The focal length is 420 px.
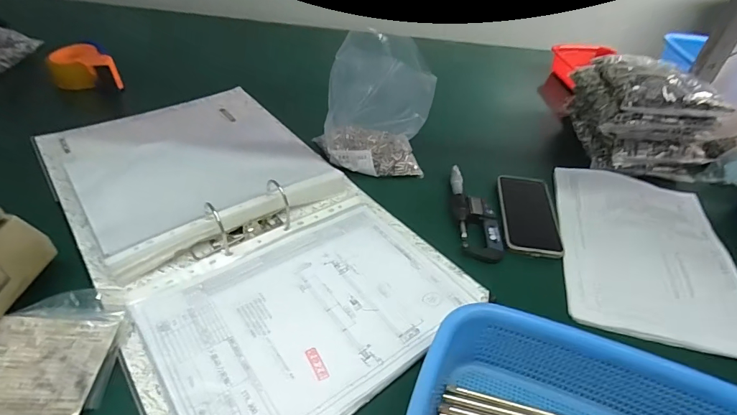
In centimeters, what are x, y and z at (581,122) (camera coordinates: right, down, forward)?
(37.7, -15.1, 73.5)

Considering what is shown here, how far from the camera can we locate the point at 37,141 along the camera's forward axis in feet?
2.050

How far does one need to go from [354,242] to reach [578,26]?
869 millimetres

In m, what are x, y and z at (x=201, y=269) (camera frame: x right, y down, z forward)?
(-0.187, 0.069, 0.464)

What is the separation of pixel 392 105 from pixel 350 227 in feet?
0.652

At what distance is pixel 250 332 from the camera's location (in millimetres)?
412

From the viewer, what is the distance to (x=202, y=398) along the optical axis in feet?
1.173

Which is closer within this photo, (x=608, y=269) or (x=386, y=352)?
(x=386, y=352)

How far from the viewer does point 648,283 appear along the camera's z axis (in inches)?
19.23

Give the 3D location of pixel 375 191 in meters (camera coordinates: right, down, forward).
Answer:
(0.010, -0.024, 0.604)

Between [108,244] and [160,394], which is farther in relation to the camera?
[108,244]

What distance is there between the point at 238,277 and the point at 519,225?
0.360 m

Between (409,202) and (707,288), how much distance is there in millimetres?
366

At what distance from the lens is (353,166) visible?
63.0cm

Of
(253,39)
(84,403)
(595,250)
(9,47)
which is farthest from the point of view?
(253,39)

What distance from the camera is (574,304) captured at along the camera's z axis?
1.551 ft

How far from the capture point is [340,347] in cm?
40.6

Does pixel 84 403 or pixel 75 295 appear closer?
pixel 84 403

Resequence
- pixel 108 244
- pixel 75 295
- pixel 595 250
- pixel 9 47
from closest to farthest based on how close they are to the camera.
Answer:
pixel 75 295 < pixel 108 244 < pixel 595 250 < pixel 9 47

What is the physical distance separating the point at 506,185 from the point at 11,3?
1083 mm

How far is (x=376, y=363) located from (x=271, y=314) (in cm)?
12.0

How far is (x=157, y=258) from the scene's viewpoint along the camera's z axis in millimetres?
463

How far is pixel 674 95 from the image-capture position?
1.889 ft
